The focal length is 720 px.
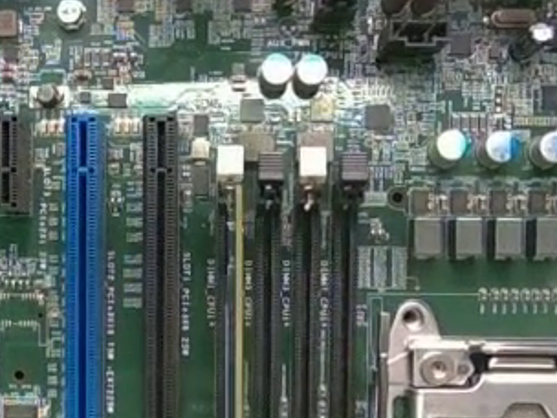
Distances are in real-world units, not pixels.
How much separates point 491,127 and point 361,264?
5.0 cm

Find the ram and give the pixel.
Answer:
[239, 384]

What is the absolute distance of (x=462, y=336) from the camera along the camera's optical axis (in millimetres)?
196

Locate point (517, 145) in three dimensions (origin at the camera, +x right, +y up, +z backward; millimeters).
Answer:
(62, 16, -201)

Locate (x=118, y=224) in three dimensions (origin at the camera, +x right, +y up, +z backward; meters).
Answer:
(-0.043, -0.004, -0.193)

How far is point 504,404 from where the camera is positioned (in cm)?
18.9

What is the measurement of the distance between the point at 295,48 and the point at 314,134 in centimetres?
2.5

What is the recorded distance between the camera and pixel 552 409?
0.19 meters

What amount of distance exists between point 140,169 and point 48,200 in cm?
2.6

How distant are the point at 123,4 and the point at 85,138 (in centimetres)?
3.9

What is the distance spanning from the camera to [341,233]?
0.639ft

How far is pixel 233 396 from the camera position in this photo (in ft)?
0.62

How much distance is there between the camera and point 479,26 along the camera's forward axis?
0.668 ft

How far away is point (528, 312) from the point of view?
0.20 metres

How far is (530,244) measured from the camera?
0.20 metres
